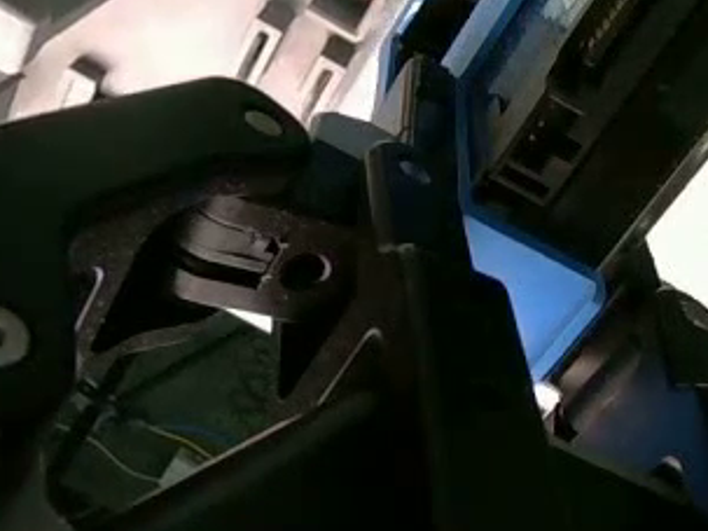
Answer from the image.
The scene depth at point (372, 188) is 111 mm.
The depth of point (473, 515) is 71 mm.
Along the camera's viewing axis, point (38, 221) is 83 mm out.
Between point (438, 183) and point (470, 527), the more distant from the lens is point (438, 183).
